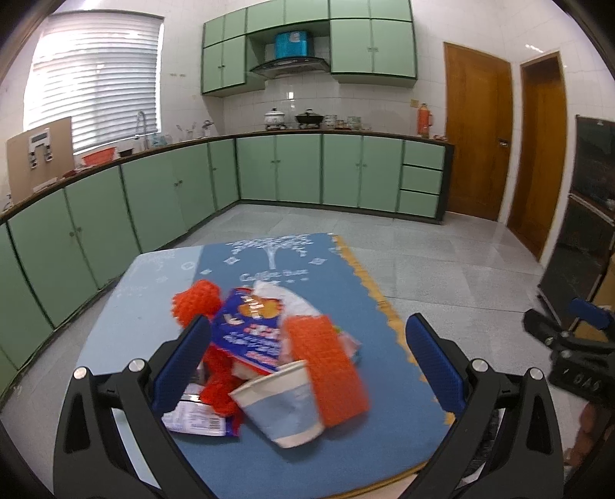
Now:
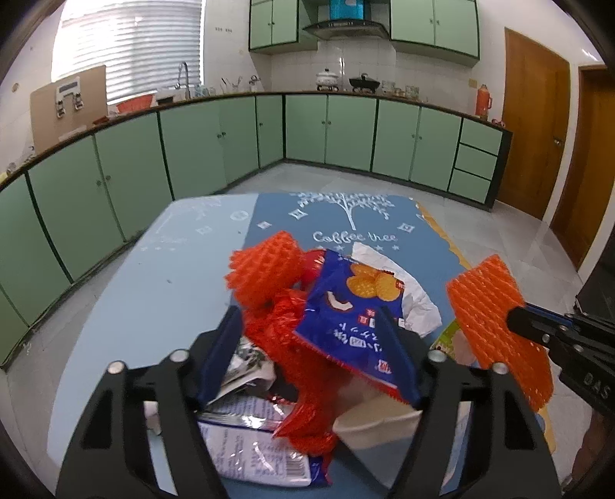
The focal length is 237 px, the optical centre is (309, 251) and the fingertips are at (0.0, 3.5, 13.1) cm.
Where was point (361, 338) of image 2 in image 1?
[243, 340]
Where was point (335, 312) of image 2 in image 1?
[228, 325]
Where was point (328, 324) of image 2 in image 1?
[223, 332]
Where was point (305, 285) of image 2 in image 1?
[217, 312]
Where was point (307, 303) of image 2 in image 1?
[212, 321]
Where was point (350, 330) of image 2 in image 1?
[236, 336]
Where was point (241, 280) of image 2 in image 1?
[179, 311]
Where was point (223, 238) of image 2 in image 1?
[176, 285]
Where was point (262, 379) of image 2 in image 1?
[196, 371]
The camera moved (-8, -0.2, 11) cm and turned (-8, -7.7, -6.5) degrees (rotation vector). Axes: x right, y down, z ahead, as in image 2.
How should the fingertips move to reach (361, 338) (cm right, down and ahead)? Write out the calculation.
Match in image 1: (243, 340)
Lens distortion: too large to triangulate
Depth ≈ 14.2 cm
Right of the camera ≈ 3.4 cm
Down from the camera ≈ 5.6 cm
Offset = (right, down, depth) − fingertips = (3.4, 5.6, 14.2) − (0.0, 3.5, 13.1) = (3.4, 2.1, 1.1) cm
Between the fingers? no
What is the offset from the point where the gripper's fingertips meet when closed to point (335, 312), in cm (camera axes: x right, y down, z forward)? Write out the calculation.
Match in image 1: (228, 325)
Lens distortion: too large to triangulate
Depth ≈ 15.8 cm
Right of the camera = (x − centre x) × depth / focal length = (335 − 309) × 15.8 / 237 = 1.7 cm
Down from the camera = (y − centre y) × depth / focal length = (312 − 251) × 15.8 / 237 = 4.1 cm
Offset = (right, down, depth) − fingertips = (1.7, 4.1, 15.8) − (0.0, 3.5, 13.1) = (1.7, 0.6, 2.7) cm
Between the fingers? no
